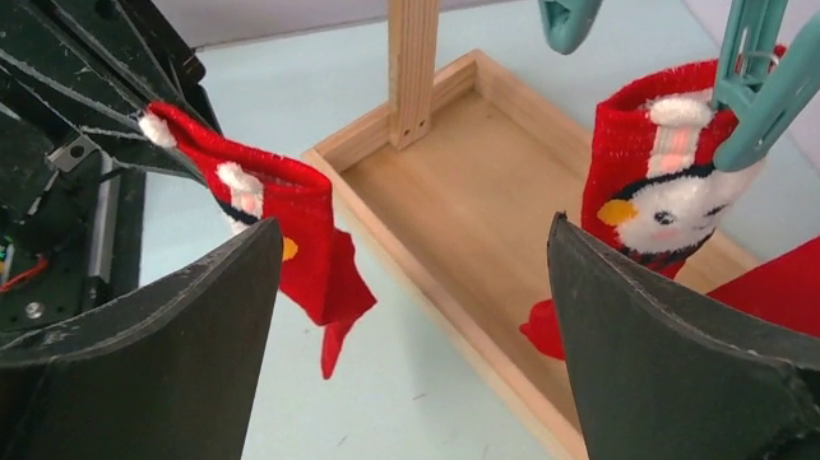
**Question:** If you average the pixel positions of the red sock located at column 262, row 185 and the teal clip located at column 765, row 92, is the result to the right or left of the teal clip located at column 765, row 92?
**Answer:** Left

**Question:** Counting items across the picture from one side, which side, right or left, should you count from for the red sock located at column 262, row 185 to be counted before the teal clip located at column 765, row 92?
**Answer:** Left

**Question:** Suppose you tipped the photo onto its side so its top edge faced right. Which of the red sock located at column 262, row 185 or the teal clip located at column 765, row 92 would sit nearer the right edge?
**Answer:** The teal clip

